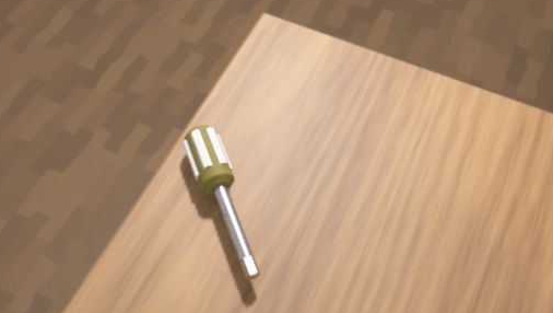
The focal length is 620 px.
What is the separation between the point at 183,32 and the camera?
1.303m

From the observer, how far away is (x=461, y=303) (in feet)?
1.073

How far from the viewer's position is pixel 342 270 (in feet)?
1.087

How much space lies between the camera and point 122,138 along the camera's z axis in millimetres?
1138

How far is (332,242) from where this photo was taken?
34.0 centimetres

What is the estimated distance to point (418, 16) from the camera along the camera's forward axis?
1375 millimetres

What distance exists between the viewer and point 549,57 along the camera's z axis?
1.333 meters

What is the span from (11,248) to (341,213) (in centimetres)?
81.2

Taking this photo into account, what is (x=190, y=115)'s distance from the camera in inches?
46.49

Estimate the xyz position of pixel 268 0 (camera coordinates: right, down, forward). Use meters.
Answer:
(-0.020, -0.340, 1.374)

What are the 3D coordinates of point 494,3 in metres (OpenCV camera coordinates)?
(0.465, -0.327, 1.413)
